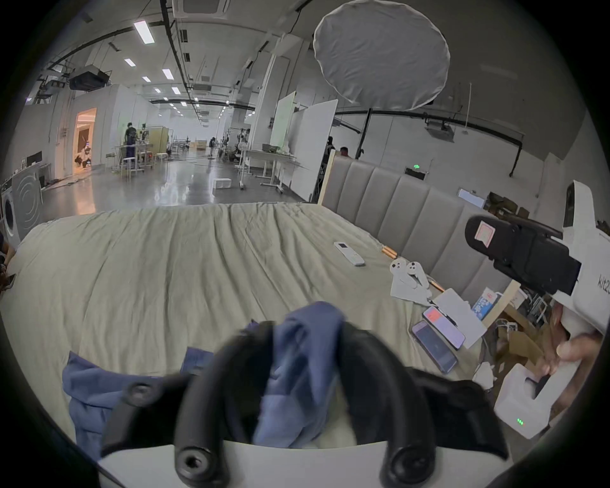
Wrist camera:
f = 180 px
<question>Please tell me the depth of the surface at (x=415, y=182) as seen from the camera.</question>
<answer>about 67 cm</answer>
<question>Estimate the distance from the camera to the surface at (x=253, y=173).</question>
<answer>about 465 cm</answer>
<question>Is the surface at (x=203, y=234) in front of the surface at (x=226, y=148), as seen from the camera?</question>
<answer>yes</answer>
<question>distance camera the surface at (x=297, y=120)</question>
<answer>about 329 cm</answer>
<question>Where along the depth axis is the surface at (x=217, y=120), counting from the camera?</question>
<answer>about 516 cm</answer>
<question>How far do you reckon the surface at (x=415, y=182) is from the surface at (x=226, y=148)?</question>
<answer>about 682 cm</answer>
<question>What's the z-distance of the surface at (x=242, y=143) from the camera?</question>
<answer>about 576 cm</answer>
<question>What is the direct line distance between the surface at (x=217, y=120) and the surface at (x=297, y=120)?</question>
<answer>about 412 cm</answer>
